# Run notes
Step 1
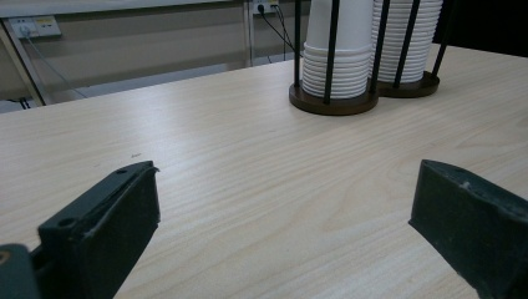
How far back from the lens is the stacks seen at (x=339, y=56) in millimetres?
280 mm
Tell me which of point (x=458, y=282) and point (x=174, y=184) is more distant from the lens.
Point (x=174, y=184)
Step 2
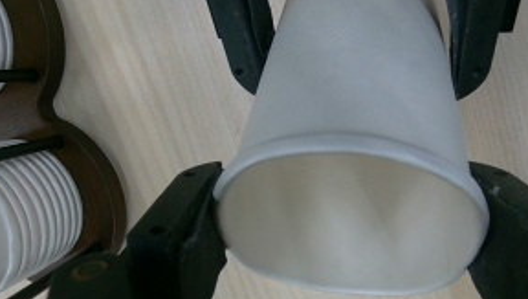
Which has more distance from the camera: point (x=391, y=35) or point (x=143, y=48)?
Point (x=143, y=48)
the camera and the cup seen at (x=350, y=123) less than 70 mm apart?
Yep
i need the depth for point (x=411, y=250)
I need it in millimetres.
78 mm
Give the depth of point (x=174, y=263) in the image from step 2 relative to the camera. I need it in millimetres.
65 mm
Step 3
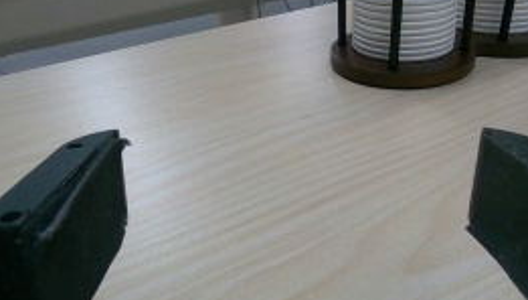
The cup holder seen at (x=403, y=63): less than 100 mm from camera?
Nope
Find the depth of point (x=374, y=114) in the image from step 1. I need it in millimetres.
296 mm
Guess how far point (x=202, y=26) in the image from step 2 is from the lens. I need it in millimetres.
204 mm
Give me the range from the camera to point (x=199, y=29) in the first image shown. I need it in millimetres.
1536 mm
